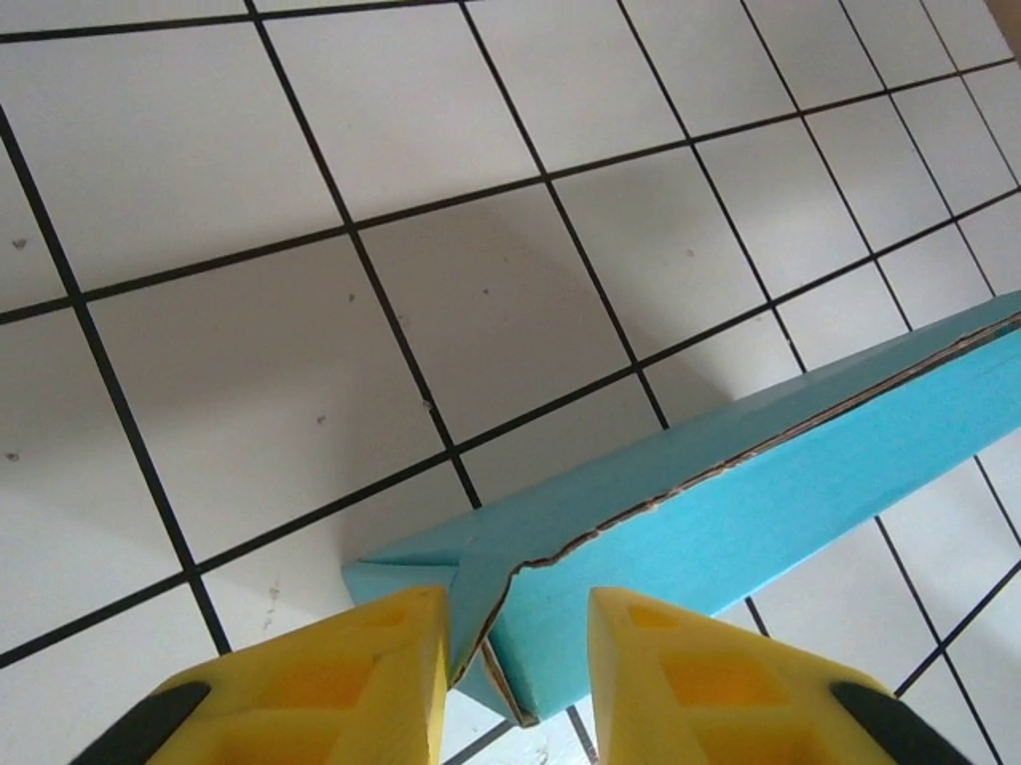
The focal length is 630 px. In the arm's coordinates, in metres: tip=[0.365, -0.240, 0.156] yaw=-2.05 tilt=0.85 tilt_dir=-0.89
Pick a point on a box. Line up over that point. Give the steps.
Box: pixel (766, 496)
Where the gripper would land: (346, 595)
Gap right in the picture ≈ 0.065 m
Gap up in the picture ≈ 0.022 m
Picture right, in the arm's axes = (cos(yaw), sin(yaw)) = (cos(-2.05), sin(-2.05)) = (-0.461, -0.887)
Picture up, in the arm's axes = (-sin(yaw), cos(yaw)) = (0.887, -0.461)
Move = gap right × picture right + gap up × picture up = 0.065 × (-0.461, -0.887) + 0.022 × (0.887, -0.461) = (-0.010, -0.068) m
New position = tip + move = (0.365, -0.240) + (-0.010, -0.068) = (0.355, -0.308) m
Length of the move = √((-0.010)² + (-0.068)²) = 0.069 m
Lined up to begin with (within 0.02 m)? 0.069 ≥ 0.02, so no
